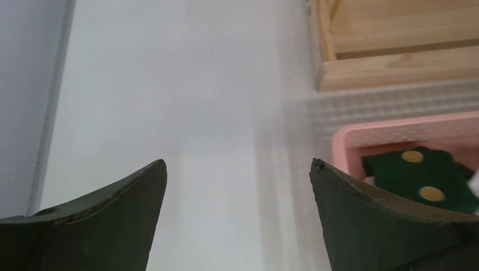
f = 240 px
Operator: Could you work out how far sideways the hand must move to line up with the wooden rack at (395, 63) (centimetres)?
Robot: Around 17.3 cm right.
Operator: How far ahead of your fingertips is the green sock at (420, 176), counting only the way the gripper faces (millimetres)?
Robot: 35 mm in the pointing direction.
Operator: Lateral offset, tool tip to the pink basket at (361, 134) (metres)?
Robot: 0.120 m right, more or less.
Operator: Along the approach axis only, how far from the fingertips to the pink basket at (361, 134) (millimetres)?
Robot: About 70 mm along the axis.
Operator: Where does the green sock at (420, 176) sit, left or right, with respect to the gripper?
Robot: right
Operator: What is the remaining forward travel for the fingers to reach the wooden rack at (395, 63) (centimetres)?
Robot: About 14.9 cm along the axis.
